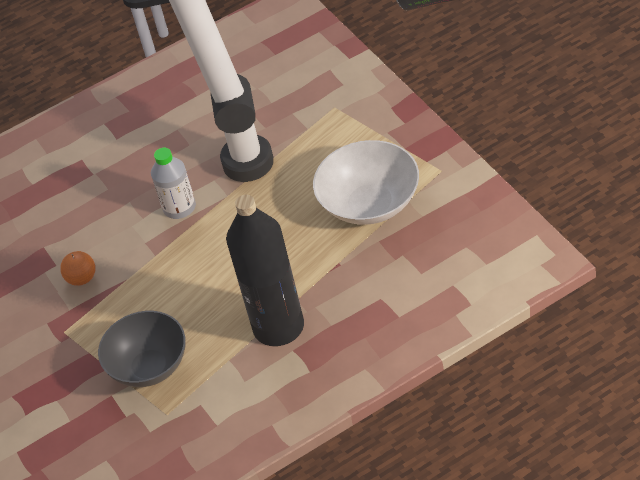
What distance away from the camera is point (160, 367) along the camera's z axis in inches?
105.33

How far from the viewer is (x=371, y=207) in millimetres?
2837

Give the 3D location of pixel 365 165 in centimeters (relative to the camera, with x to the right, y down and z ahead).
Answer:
(8.1, -13.3, 288.0)

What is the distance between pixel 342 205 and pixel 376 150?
118mm

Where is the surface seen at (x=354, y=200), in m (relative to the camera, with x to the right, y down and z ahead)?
(0.061, -0.070, 2.854)

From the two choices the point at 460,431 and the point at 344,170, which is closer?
the point at 344,170

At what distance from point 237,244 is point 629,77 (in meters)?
1.932

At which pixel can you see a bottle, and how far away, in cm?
(264, 274), 253.4 cm

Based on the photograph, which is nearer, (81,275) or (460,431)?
(81,275)

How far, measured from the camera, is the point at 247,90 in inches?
111.28

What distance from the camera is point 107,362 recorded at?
266.2 cm

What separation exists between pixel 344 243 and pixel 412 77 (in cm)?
154.0

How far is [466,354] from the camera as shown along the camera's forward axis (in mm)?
2636

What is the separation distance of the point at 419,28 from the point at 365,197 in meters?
1.617

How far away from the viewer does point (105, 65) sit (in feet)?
14.665

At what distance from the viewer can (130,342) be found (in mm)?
2704

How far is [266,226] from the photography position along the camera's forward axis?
2495 millimetres

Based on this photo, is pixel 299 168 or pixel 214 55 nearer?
pixel 214 55
